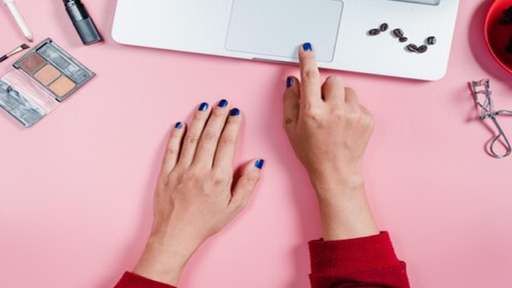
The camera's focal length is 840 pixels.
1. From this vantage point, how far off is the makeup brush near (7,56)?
82.3 centimetres.
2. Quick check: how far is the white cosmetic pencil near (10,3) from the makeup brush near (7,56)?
5.1 centimetres.
